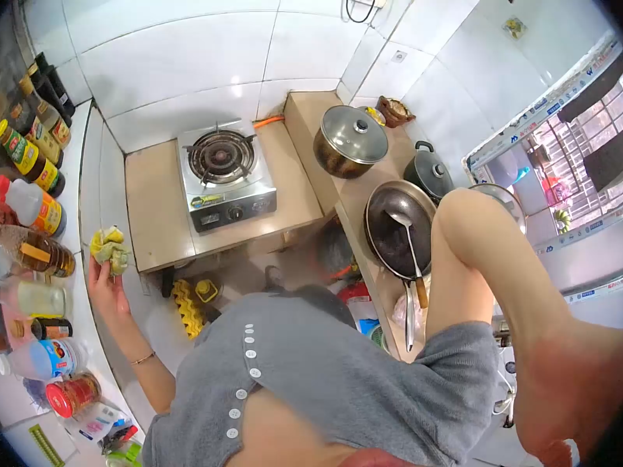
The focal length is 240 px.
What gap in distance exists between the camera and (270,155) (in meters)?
0.924

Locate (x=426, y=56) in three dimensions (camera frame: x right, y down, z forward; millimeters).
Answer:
(447, -668, 645)

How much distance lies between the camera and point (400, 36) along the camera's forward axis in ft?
1.851

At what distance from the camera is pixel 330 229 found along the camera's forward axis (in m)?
1.143

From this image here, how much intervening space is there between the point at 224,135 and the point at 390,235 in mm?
655

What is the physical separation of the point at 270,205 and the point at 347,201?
25.7 centimetres

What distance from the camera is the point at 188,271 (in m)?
0.989

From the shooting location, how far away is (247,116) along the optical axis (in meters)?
0.868

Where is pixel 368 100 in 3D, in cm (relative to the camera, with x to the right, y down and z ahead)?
(24.6, -55.7, 87.6)

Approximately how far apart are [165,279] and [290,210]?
0.587 metres

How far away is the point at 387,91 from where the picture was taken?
2.828 feet

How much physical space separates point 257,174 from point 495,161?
1.172 metres

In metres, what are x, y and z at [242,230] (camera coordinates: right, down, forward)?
(-0.231, -0.010, 0.784)

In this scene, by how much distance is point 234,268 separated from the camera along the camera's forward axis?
50.09 inches

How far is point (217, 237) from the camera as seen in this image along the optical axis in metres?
0.762

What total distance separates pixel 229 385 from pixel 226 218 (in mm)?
606

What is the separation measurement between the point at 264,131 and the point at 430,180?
72.8cm

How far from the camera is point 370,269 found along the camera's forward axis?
28.58 inches
